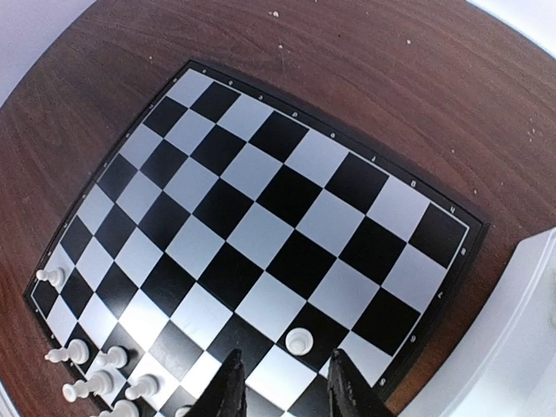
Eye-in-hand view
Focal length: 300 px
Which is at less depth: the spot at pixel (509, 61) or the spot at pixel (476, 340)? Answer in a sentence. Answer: Between the spot at pixel (509, 61) and the spot at pixel (476, 340), the one that comes first in depth is the spot at pixel (476, 340).
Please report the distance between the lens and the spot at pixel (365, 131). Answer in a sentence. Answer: The estimated depth of the spot at pixel (365, 131) from the camera is 21.2 centimeters.
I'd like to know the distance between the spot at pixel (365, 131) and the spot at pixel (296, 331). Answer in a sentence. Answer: The segment joining the spot at pixel (365, 131) and the spot at pixel (296, 331) has a length of 14.9 centimeters.
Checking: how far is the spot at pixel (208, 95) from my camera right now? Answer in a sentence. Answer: Along the camera's viewing axis, the spot at pixel (208, 95) is 22.1 centimeters out.
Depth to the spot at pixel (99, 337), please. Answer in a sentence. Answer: The estimated depth of the spot at pixel (99, 337) from the camera is 17.5 centimeters.
